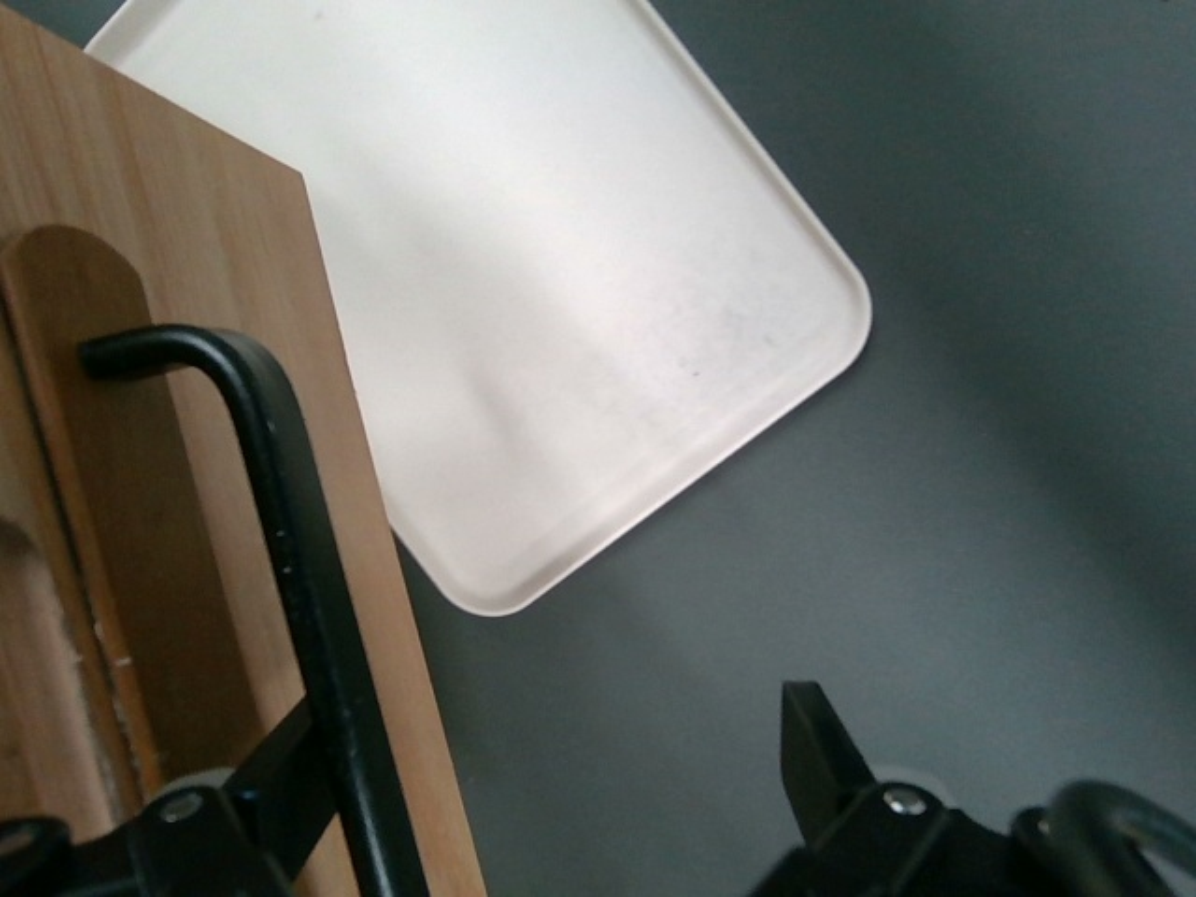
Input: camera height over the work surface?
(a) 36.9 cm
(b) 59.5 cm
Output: (a) 36.9 cm
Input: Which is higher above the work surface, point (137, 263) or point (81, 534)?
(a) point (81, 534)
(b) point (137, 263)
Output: (a) point (81, 534)
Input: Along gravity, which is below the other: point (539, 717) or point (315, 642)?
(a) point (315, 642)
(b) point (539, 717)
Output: (b) point (539, 717)
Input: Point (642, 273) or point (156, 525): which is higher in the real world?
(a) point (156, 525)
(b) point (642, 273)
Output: (a) point (156, 525)
